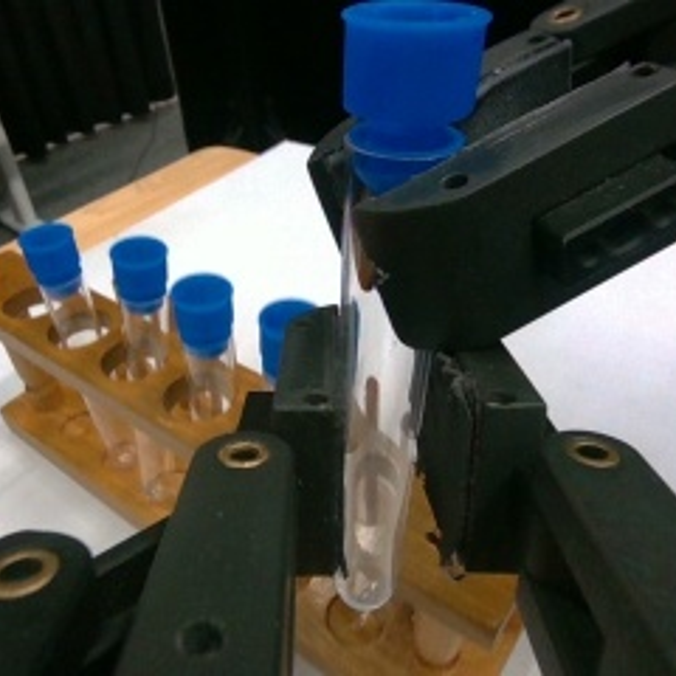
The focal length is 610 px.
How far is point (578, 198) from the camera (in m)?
0.073
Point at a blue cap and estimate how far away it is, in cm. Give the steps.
Location: (201, 291)
Opposite edges: (202, 274), (202, 356)
Size in the image = 356 − 274 = 82 px
True size ≈ 2.2 cm
Depth = focal length × true size ÷ size in the image = 610 × 2.2 ÷ 82 = 16.4 cm
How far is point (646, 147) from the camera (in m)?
0.074
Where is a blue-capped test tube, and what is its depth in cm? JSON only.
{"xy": [412, 40], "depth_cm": 5.8}
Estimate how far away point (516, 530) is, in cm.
8.0
